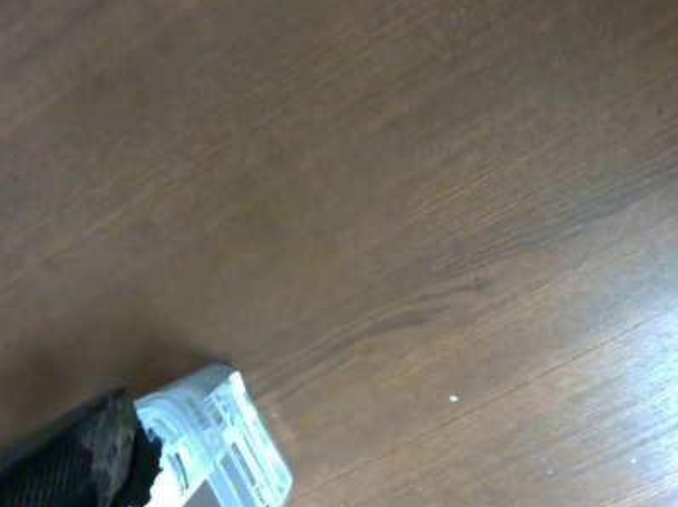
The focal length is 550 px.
Prompt: Does aligning the hand with the container at pixel 222,484 involve moving right?
Response: no

Prompt: Compute the distance along the gripper's forward axis from the finger tips to the container at pixel 222,484. Answer in inches. Digits only.
Response: 5.9

